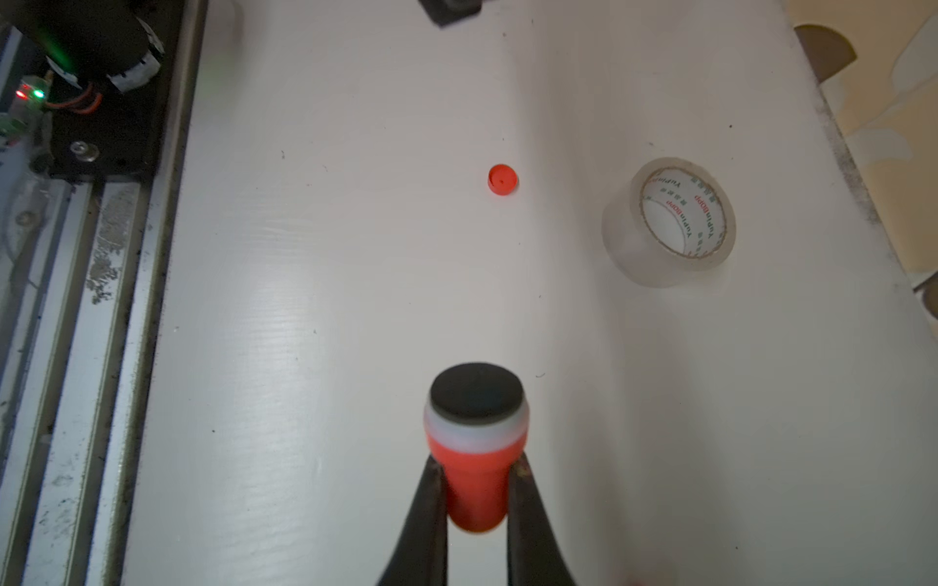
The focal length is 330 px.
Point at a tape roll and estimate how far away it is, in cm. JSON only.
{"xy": [669, 222], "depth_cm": 30.2}
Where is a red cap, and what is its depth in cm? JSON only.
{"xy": [503, 177], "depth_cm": 29.4}
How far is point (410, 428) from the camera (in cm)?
23.2
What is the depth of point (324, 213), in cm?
26.0
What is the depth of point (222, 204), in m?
0.25
